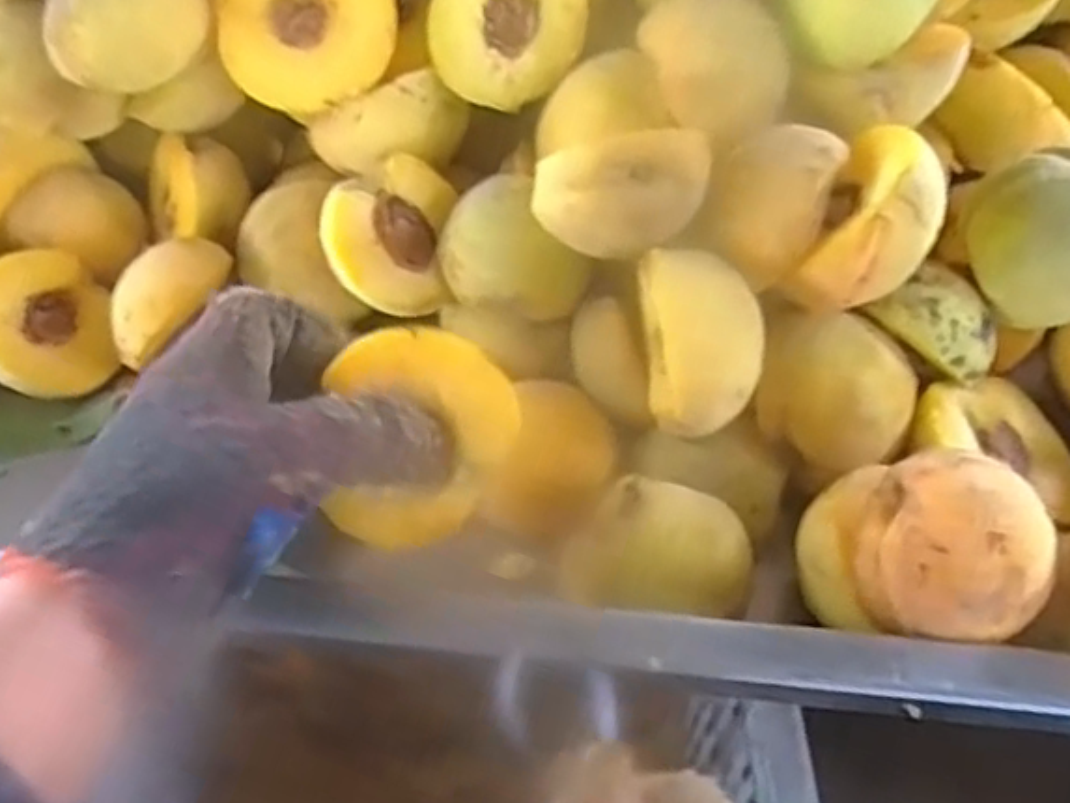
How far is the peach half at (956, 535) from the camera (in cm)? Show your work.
Endpoints: (855, 550), (1058, 550)
Physical size ~ 6.7 cm
Apparent size = 1058 - 855 = 203 px
Focal length ~ 1080 px
Distance from the camera = focal length * physical size / apparent size = 1080 * 6.7 / 203 = 35.6 cm
